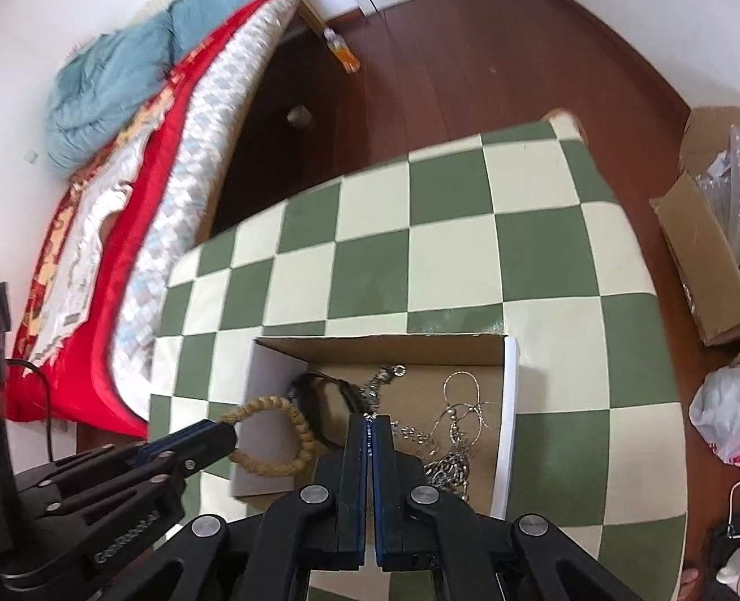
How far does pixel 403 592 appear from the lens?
194 mm

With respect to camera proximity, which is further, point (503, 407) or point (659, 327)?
point (659, 327)

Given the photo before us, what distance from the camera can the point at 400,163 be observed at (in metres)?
0.34

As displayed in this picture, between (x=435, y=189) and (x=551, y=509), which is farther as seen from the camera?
(x=435, y=189)

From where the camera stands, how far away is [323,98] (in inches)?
51.43

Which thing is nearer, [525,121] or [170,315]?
[170,315]

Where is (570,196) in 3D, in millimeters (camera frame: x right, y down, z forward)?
(167, -91, 250)

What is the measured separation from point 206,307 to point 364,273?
222 millimetres

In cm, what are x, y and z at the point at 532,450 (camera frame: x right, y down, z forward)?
(11.0, 9.8, 20.1)

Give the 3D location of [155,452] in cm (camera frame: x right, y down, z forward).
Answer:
(-10.5, 7.1, 13.5)

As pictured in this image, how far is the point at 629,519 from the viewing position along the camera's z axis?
5.86 inches

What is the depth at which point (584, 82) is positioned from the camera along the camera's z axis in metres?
0.80

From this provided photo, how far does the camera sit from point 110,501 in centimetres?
8.6

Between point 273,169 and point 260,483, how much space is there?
4.060ft

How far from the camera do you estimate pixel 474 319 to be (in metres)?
0.25

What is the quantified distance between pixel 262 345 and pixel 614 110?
1.10 meters

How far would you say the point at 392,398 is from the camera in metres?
0.26

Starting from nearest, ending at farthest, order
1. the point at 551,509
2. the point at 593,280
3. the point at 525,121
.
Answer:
the point at 551,509
the point at 593,280
the point at 525,121

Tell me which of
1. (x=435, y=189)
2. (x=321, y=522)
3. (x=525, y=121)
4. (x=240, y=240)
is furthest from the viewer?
(x=525, y=121)

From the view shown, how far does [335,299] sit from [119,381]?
1.300 feet

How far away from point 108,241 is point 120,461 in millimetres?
634

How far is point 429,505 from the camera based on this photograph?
7.1 cm

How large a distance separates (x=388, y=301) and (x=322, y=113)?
1244mm
